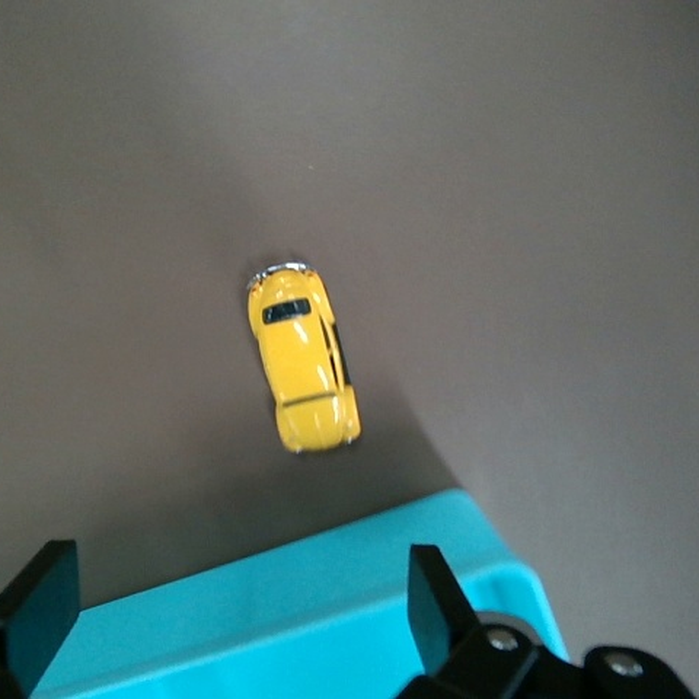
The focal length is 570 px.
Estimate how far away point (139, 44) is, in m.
0.309
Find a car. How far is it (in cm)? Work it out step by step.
Location: (303, 361)
Edge pixels: (277, 267), (326, 448)
Size in pixels = √((326 − 277)² + (448 − 267)²) = 188 px
Real size ≈ 10.8 cm
Distance from the camera = focal length × real size ÷ size in pixels = 570 × 10.8 ÷ 188 = 32.7 cm
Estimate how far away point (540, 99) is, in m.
0.301
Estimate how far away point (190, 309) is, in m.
0.336
